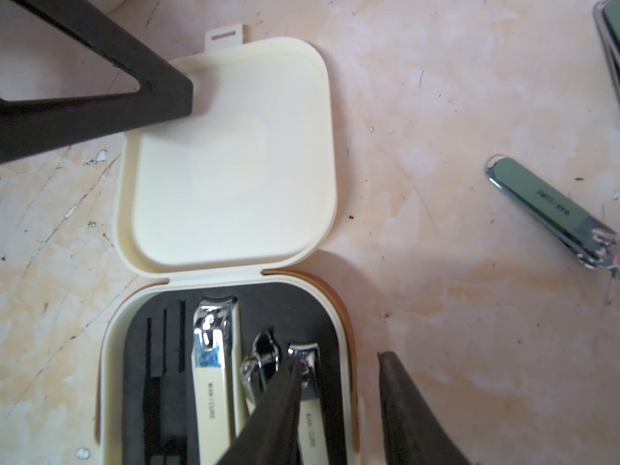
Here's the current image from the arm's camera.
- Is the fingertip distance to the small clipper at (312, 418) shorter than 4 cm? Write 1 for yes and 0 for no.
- 1
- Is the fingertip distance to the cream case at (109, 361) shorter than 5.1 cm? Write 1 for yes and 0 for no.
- 0
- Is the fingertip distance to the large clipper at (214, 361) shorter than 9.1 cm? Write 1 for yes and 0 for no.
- 1
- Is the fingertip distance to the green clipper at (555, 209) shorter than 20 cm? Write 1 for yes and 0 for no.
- 1
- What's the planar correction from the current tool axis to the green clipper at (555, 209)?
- 8.9 cm to the right, then 4.7 cm up
